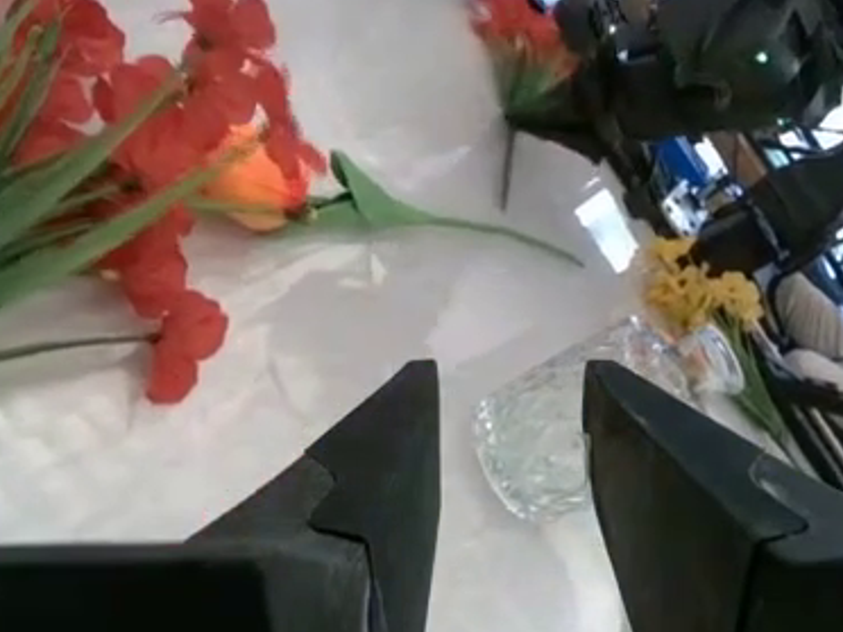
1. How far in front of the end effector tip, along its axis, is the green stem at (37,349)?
8.9 centimetres
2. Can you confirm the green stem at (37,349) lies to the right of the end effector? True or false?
false
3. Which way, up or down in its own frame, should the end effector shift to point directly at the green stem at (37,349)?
down
